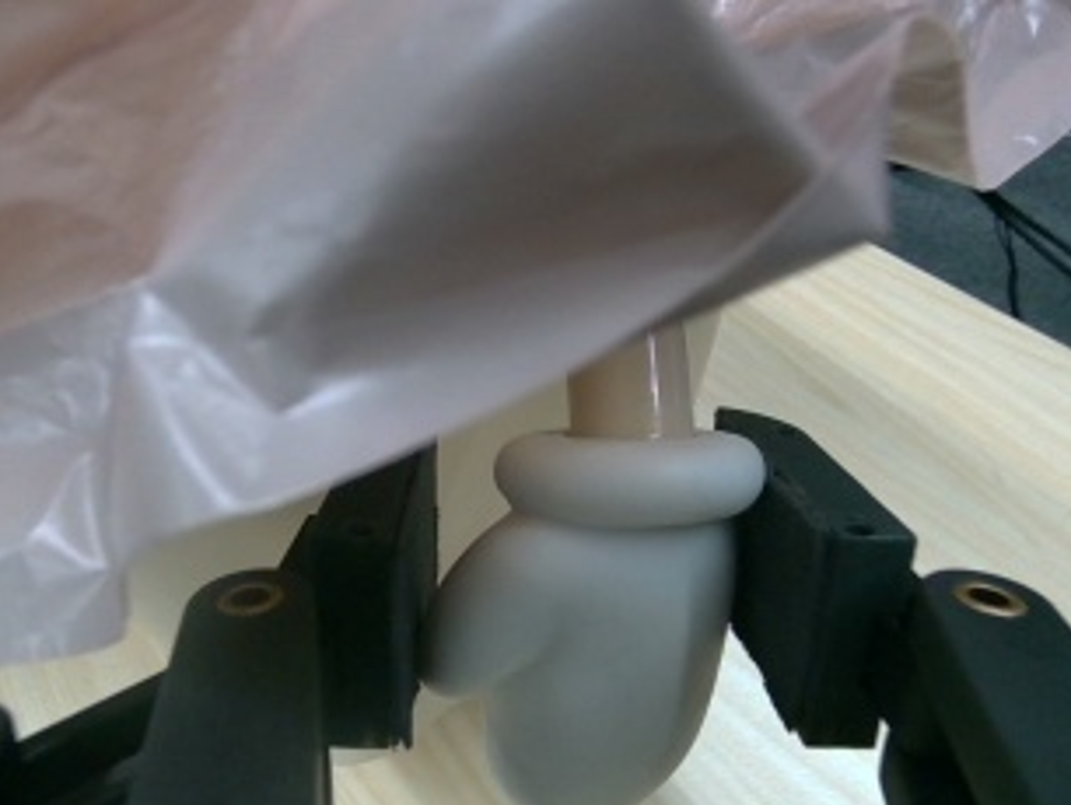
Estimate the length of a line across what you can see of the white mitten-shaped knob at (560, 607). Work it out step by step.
Actual size ≈ 3.2 cm
Edge pixels: (445, 580), (718, 645)
Size in the image = √((718 − 445)² + (645 − 580)²) = 281 px
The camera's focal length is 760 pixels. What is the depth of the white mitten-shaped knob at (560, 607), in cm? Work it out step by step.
Distance = focal length × actual size ÷ size in the image = 760 × 3.2 ÷ 281 = 8.7 cm
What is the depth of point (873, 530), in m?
0.075
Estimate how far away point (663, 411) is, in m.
0.090
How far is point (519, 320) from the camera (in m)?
0.083
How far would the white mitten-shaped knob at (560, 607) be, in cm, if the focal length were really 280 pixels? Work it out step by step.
Distance = focal length × actual size ÷ size in the image = 280 × 3.2 ÷ 281 = 3.2 cm
